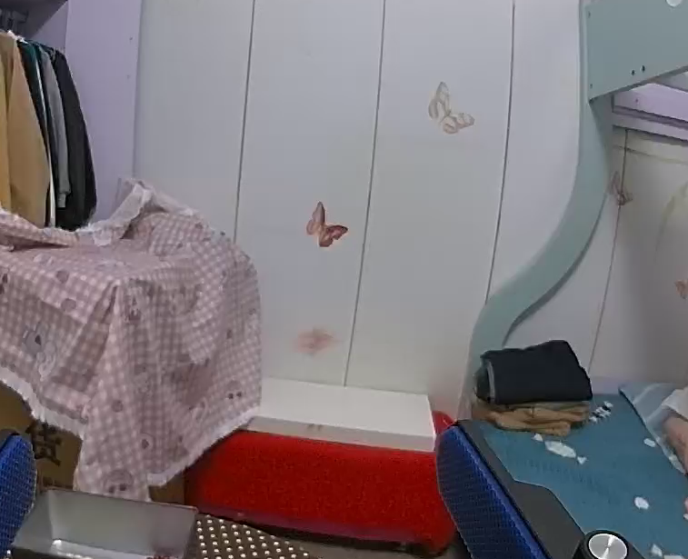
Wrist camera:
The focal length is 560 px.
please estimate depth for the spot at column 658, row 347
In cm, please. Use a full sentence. Relative to the camera, the spot at column 658, row 347 sits at a depth of 170.1 cm.
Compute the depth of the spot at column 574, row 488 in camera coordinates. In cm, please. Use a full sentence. In this image, the depth of the spot at column 574, row 488 is roughly 118.9 cm.
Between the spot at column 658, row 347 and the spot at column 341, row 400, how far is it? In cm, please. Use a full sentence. The 3D distance between the spot at column 341, row 400 and the spot at column 658, row 347 comes to 110.5 cm.
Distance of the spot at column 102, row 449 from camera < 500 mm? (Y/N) N
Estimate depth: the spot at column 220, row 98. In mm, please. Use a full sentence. The spot at column 220, row 98 lies at roughly 1657 mm from the camera.
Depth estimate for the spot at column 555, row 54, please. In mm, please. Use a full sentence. The depth of the spot at column 555, row 54 is 1569 mm.
